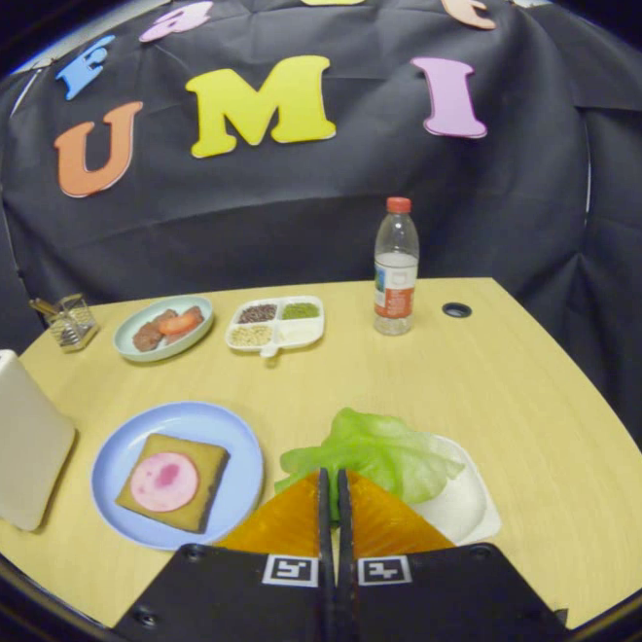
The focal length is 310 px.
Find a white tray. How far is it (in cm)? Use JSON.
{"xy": [295, 332], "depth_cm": 49.9}
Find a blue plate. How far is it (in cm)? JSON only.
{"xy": [200, 421], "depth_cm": 33.4}
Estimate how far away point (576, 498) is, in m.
0.21
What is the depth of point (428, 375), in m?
0.41
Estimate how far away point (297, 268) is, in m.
0.78
